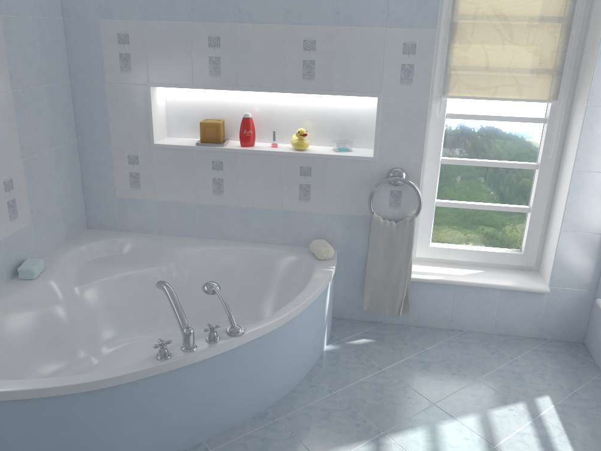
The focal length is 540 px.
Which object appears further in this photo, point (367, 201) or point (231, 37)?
point (367, 201)

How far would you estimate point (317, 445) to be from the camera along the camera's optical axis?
2265mm

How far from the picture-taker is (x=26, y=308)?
2525mm

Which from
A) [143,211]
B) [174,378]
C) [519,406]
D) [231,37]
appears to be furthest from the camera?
[143,211]

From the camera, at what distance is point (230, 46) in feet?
9.21

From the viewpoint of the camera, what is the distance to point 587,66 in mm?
2662

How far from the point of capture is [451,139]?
3.00m

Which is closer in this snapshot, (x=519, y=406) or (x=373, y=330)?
(x=519, y=406)

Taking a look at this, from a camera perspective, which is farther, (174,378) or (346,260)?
(346,260)

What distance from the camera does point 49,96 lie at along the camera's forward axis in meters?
2.83

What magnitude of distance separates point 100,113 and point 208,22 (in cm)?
83

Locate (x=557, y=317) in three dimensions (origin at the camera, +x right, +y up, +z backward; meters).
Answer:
(1.46, -0.53, -3.04)

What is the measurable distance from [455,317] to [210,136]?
1.77 m

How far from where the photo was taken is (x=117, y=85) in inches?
117

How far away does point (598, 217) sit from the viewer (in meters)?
2.82

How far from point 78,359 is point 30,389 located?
829 mm

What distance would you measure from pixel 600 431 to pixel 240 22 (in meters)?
2.59

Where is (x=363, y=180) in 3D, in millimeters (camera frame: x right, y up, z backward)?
(347, 249, -2944)

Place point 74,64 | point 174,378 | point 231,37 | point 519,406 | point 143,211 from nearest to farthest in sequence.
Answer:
1. point 174,378
2. point 519,406
3. point 231,37
4. point 74,64
5. point 143,211

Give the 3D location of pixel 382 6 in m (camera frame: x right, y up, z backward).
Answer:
(0.40, 1.08, -2.63)

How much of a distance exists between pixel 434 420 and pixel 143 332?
5.23ft

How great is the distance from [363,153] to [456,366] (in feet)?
4.08

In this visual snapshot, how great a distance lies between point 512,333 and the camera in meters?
3.12
